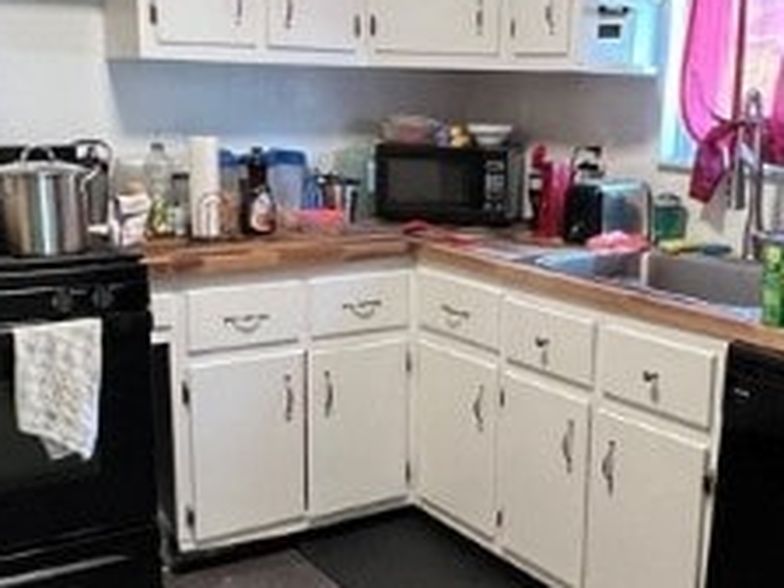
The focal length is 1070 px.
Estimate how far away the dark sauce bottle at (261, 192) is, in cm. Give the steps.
Edges: (258, 148), (258, 238)
True span ~ 26.7 cm
Apparent span = 238 - 148 = 90 px
Distance from the camera = focal length * true span / apparent span = 1070 * 26.7 / 90 = 317.4 cm
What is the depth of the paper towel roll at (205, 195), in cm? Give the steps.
Edges: (205, 136), (205, 242)
True span ~ 30.6 cm
Apparent span = 242 - 136 = 106 px
Distance from the camera = focal length * true span / apparent span = 1070 * 30.6 / 106 = 308.9 cm
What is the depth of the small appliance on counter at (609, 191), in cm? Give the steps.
Edges: (585, 147), (585, 247)
True span ~ 30.1 cm
Apparent span = 247 - 147 = 100 px
Distance from the camera = focal length * true span / apparent span = 1070 * 30.1 / 100 = 322.1 cm
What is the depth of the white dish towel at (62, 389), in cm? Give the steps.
Edges: (57, 320), (57, 460)
True span ~ 34.2 cm
Apparent span = 460 - 320 = 140 px
Distance from the camera = focal length * true span / apparent span = 1070 * 34.2 / 140 = 261.4 cm
